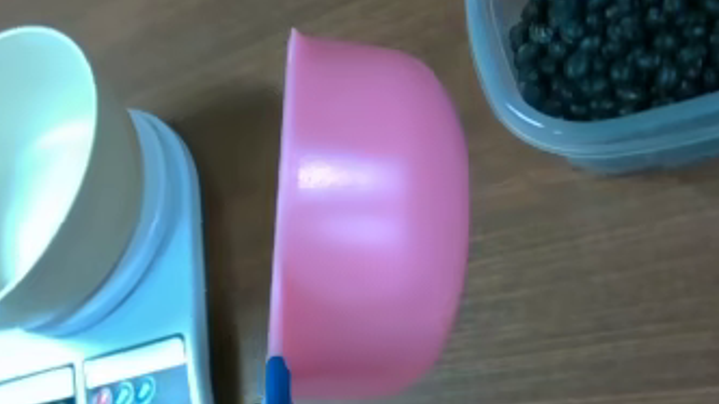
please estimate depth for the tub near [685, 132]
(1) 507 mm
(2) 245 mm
2
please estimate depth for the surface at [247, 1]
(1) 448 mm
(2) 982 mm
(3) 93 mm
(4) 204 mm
1
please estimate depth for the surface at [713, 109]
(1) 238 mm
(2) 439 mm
1
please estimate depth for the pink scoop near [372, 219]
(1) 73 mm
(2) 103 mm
2
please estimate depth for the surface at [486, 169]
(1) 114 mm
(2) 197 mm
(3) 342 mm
3
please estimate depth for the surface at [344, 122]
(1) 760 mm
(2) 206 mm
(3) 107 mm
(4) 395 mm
3
